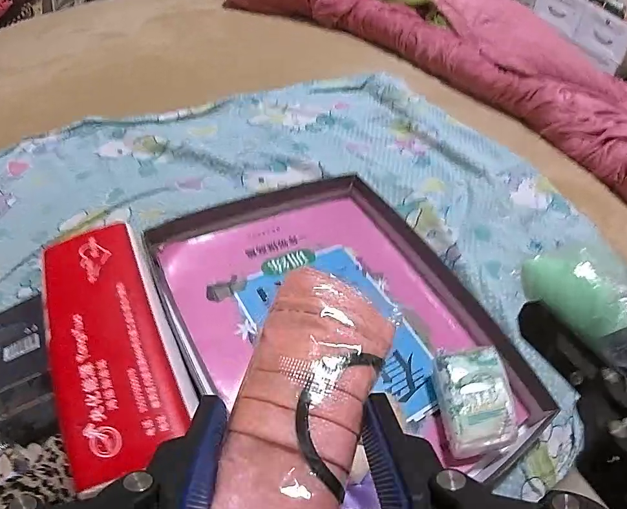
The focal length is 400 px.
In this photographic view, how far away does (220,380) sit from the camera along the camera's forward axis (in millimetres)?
264

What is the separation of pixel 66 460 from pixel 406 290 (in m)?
0.294

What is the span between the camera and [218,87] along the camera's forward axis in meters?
0.598

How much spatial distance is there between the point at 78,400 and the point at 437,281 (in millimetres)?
297

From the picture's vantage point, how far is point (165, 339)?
8.14 inches

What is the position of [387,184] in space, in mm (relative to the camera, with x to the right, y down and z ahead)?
(86, -82, 452)

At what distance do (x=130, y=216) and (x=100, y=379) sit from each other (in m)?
0.243

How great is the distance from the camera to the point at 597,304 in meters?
0.126

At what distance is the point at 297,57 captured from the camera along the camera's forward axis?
731 millimetres

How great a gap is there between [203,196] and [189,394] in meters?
0.267

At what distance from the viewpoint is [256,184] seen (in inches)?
17.11

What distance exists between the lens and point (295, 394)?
10.6cm

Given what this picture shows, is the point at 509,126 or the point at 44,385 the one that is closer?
the point at 44,385

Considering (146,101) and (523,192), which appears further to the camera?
(146,101)

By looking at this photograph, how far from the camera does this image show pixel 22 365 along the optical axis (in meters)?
0.194

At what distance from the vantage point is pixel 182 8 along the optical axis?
1.007 meters

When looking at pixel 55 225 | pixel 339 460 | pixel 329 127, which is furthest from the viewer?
pixel 329 127

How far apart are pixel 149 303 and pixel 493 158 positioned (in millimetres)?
496

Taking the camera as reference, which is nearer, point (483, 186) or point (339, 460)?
point (339, 460)

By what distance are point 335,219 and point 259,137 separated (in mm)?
179

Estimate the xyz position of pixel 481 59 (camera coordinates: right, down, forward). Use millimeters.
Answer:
(345, -411, 697)

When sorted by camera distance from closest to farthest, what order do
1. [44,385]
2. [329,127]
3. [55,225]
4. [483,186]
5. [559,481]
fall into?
[44,385], [559,481], [55,225], [483,186], [329,127]

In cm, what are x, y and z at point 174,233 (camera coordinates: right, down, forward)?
(-12.1, -2.0, 33.2)
